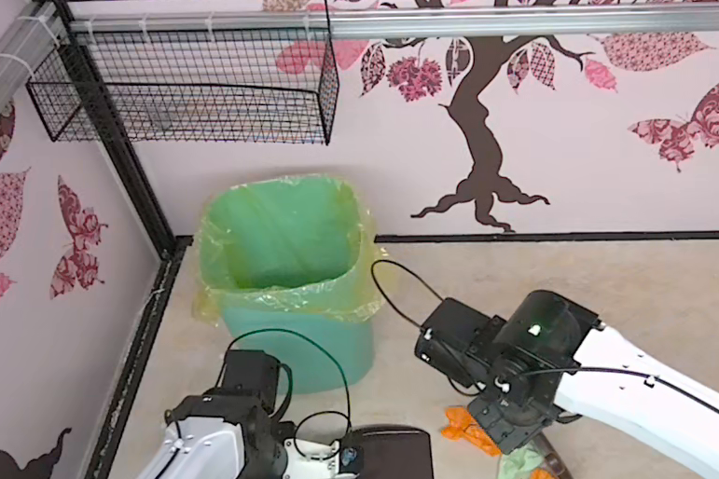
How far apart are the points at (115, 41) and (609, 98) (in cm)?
72.6
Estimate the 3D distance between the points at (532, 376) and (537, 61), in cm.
65.3
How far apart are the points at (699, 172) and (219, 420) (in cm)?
92.7
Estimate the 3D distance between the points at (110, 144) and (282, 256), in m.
0.33
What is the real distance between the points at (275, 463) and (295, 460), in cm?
3.5
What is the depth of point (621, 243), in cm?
122.6
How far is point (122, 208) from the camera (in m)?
1.14
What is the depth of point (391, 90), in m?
1.05
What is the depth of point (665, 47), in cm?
100.9
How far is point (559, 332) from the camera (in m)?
0.53
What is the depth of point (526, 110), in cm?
109.0
